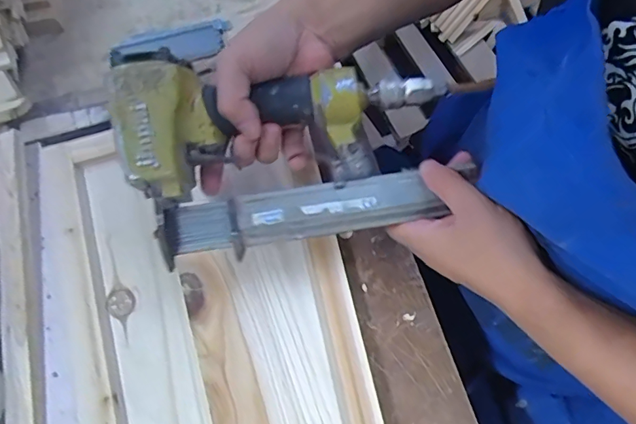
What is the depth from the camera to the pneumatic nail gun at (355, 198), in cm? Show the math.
Edges: (112, 124), (442, 89)
True span across the line of sight ≈ 26.2 cm
Apparent span = √((442 - 112)² + (124 - 89)²) = 332 px
Focal length ≈ 460 px
Depth = focal length · true span / apparent span = 460 · 26.2 / 332 = 36.3 cm
